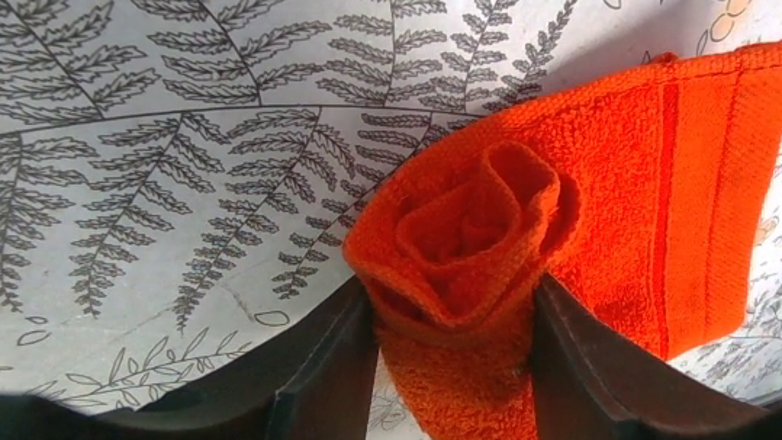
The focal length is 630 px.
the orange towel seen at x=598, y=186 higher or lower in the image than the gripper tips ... Higher.
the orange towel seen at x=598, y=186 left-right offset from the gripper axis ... Right 0.04 metres.
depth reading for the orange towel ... 0.16 metres.
